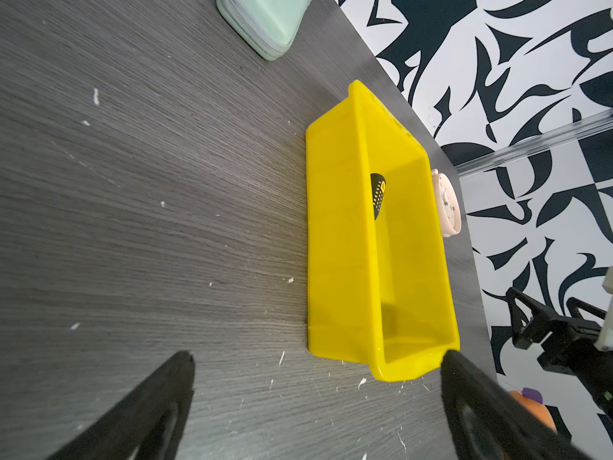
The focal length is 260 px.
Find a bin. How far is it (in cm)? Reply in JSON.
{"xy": [400, 283], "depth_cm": 33.1}
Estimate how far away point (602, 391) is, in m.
0.27
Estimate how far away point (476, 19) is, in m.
0.49
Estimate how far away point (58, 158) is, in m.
0.13
